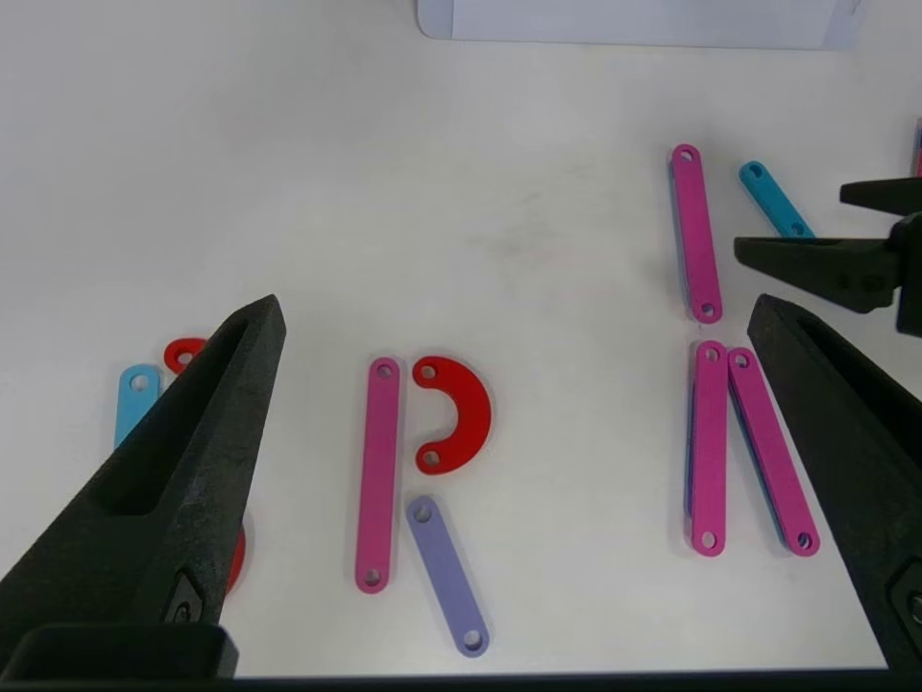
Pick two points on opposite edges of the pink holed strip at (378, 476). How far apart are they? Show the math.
Real size: about 12.9 cm
Endpoints: (371, 593), (387, 357)
Apparent size = sqrt((387 - 371)^2 + (593 - 357)^2) = 237 px
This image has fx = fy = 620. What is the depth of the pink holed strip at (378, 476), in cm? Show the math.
Distance from the camera = focal length * real size / apparent size = 620 * 12.9 / 237 = 33.7 cm
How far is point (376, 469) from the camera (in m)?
0.345
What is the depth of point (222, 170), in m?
0.392
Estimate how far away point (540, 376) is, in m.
0.382
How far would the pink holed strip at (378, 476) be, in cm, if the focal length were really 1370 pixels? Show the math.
Distance from the camera = focal length * real size / apparent size = 1370 * 12.9 / 237 = 74.6 cm
